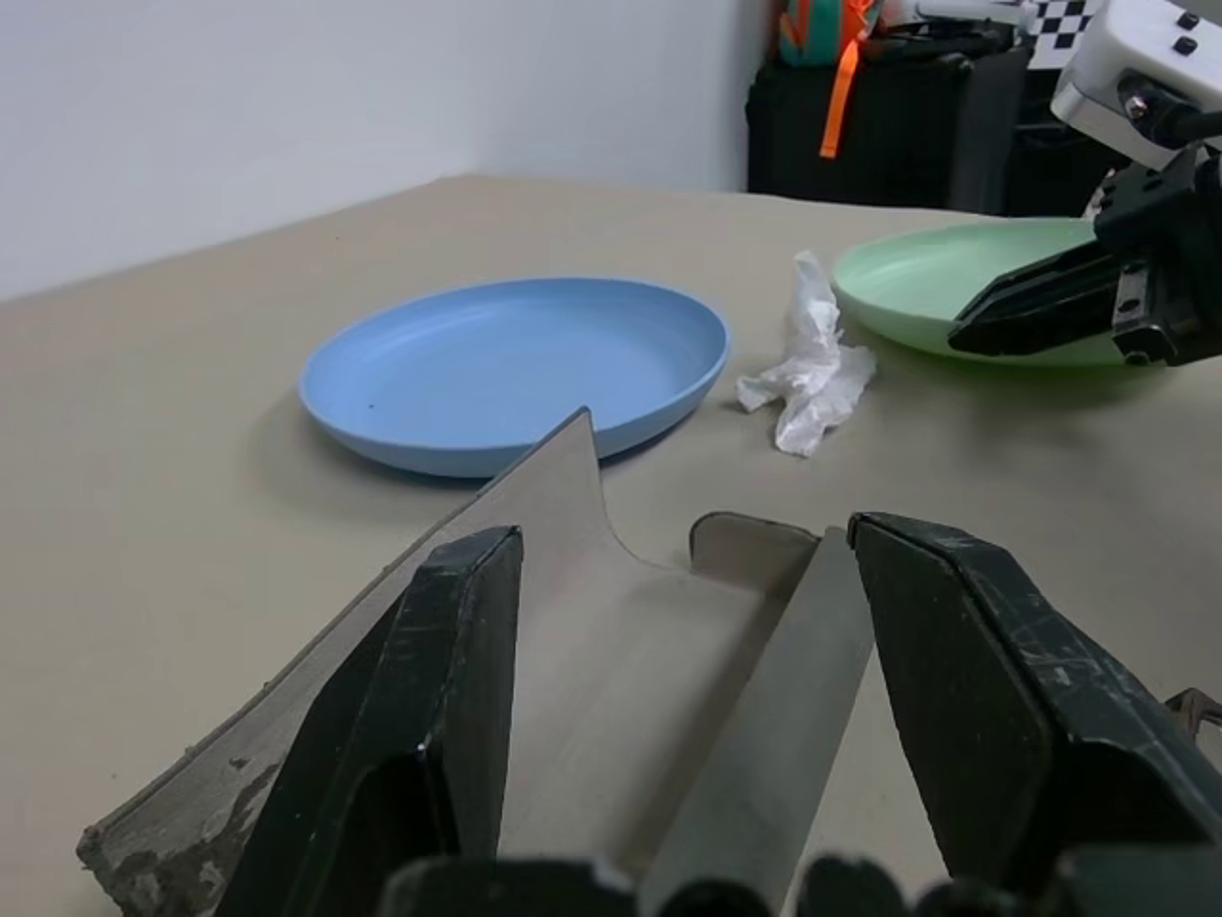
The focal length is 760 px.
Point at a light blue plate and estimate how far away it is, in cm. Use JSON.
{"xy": [447, 383], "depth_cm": 35.2}
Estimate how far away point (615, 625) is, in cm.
20.8
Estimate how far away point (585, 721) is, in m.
0.182
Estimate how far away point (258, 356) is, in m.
0.410
